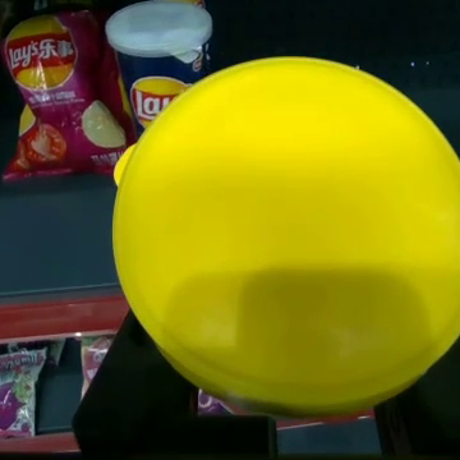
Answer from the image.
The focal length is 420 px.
The breadth of the yellow lid is about 63 mm.
